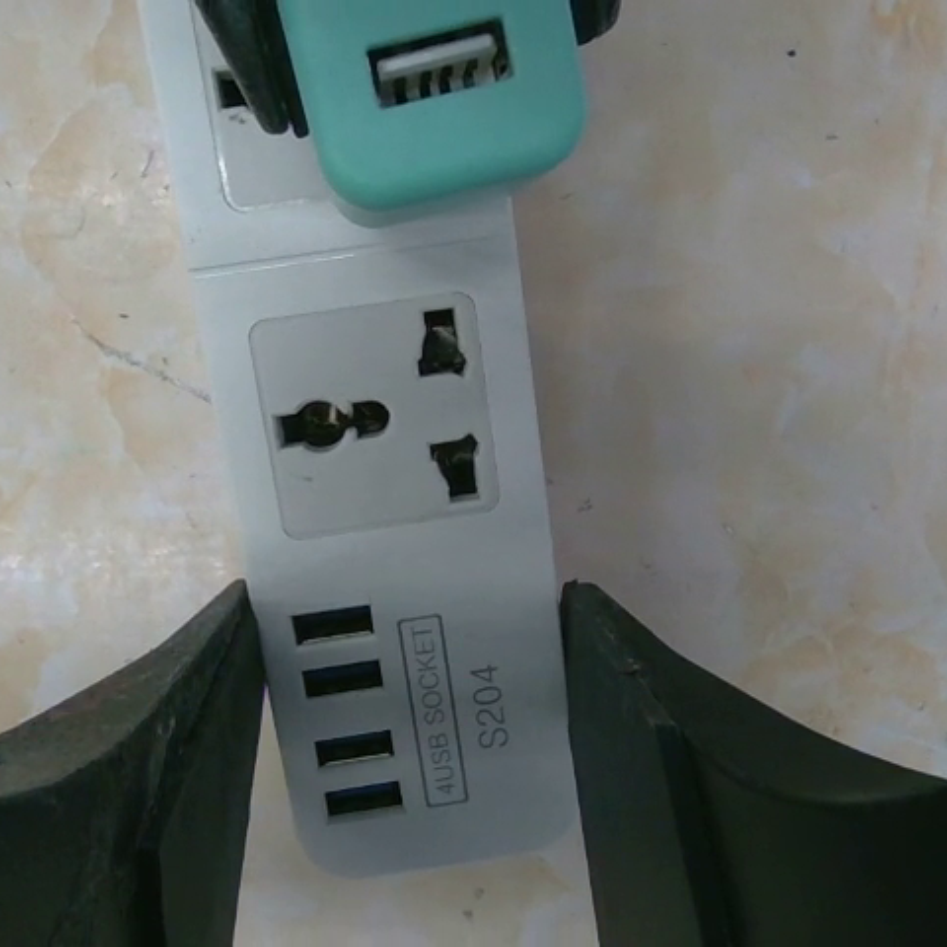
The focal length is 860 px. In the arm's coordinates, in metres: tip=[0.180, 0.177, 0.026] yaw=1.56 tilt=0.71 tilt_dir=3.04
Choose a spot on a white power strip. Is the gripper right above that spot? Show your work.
White power strip: pixel (364, 320)
Spot straight below the gripper: (425, 596)
Offset right in the picture ~ -0.010 m
Offset up in the picture ~ 0.047 m
Picture right, in the arm's axes = (cos(yaw), sin(yaw)) = (cos(1.56), sin(1.56)) = (0.011, 1.000)
Picture up, in the arm's axes = (-sin(yaw), cos(yaw)) = (-1.000, 0.011)
Move = offset right * picture right + offset up * picture up = -0.010 * (0.011, 1.000) + 0.047 * (-1.000, 0.011) = (-0.047, -0.009) m
New position = tip + move = (0.180, 0.177) + (-0.047, -0.009) = (0.133, 0.168) m
Distance to move = sqrt((-0.047)**2 + (-0.009)**2) = 0.048 m
Lined up (within 0.02 m)? 0.048 >= 0.02, so no
